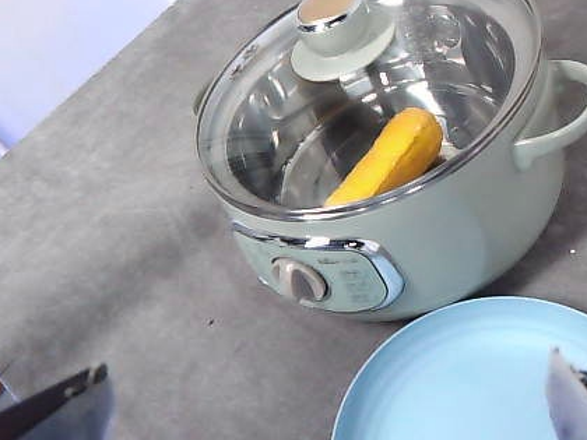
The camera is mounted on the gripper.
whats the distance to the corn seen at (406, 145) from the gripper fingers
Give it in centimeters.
34
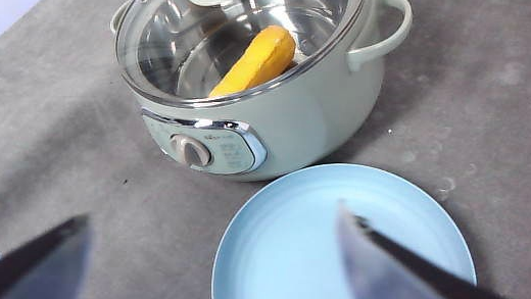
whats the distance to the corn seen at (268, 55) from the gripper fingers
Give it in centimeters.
34
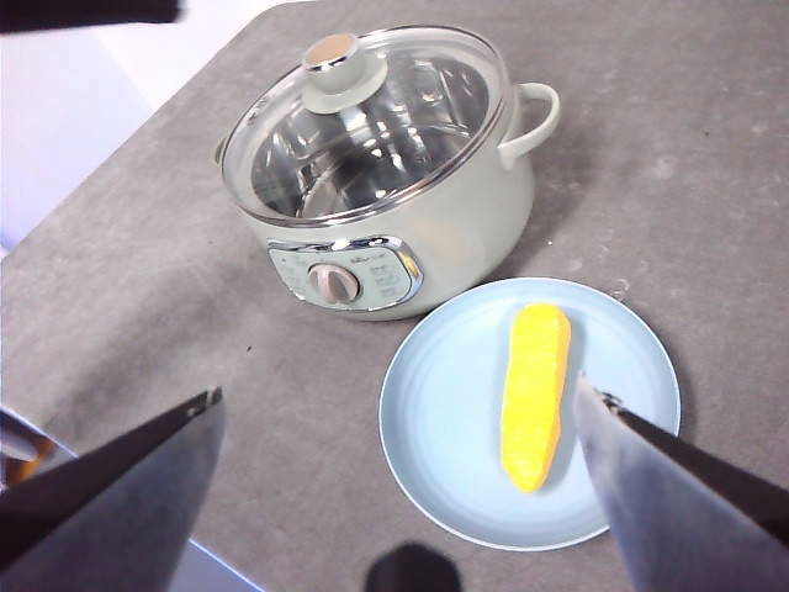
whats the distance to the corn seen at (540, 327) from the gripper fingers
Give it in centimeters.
28
